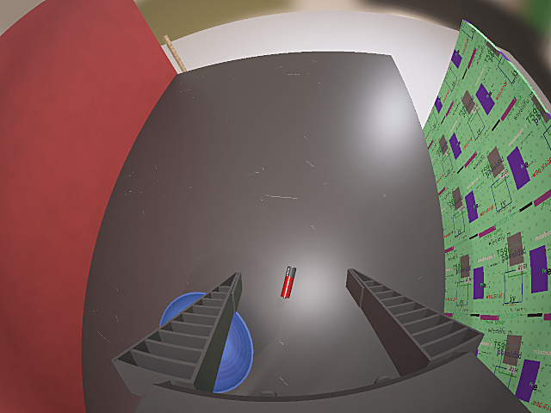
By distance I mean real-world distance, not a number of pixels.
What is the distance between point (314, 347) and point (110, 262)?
499 mm

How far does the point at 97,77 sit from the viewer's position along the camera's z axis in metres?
0.38

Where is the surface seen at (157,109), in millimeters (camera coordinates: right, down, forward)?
(-413, -338, 622)

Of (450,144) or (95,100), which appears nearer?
(95,100)

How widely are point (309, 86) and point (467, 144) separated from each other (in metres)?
0.52

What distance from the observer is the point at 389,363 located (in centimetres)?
24.3

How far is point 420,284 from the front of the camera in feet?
0.93

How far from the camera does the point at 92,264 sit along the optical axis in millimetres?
429

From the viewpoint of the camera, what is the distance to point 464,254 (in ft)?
1.54

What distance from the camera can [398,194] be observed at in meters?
0.35

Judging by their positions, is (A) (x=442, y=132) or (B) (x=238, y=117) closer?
(B) (x=238, y=117)

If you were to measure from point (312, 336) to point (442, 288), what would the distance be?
234 millimetres

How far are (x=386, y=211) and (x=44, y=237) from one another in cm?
74.3

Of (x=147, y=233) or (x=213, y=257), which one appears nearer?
(x=213, y=257)

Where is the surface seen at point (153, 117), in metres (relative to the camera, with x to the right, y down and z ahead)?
(-0.412, -0.301, 0.606)

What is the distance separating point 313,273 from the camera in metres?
0.33

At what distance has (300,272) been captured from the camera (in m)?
0.33

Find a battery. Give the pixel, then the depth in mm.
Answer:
(288, 282), 318 mm
